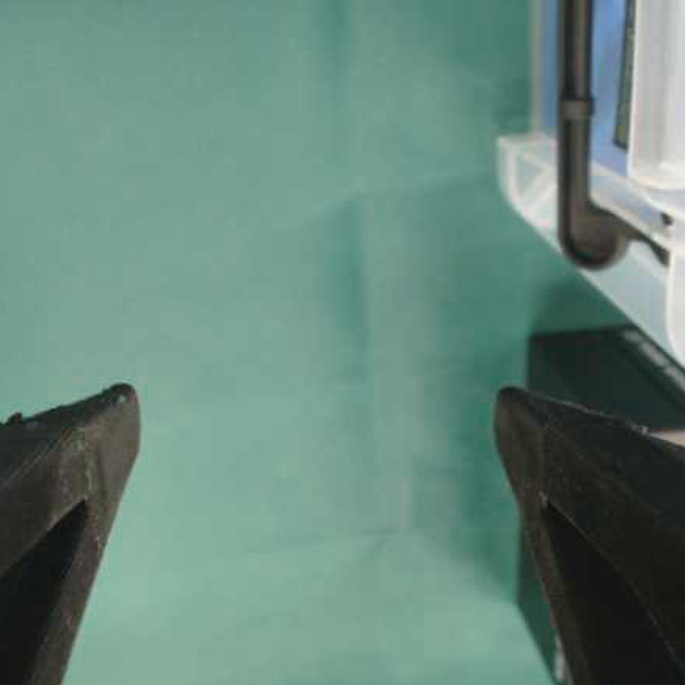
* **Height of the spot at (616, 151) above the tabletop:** 7.9 cm
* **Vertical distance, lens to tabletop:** 36.3 cm
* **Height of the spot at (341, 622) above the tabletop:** 0.0 cm
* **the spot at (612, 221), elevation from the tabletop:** 10.8 cm
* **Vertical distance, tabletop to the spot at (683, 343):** 15.6 cm
